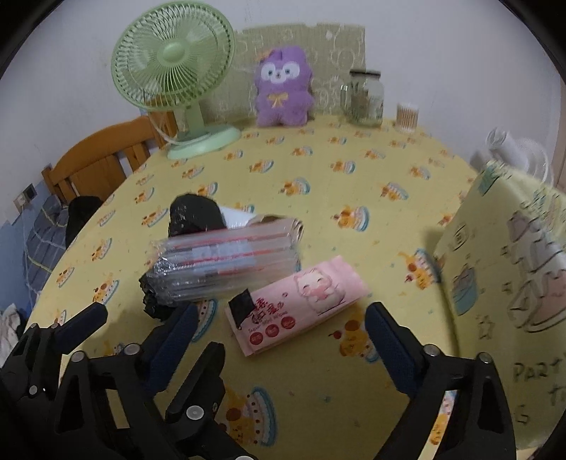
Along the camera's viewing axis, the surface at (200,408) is 6.0 cm out.
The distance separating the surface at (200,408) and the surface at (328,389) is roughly 7.4 cm.
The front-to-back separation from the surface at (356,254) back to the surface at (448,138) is 31.5 cm.
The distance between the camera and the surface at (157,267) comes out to 13.3 cm.
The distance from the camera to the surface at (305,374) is 11.0 cm.
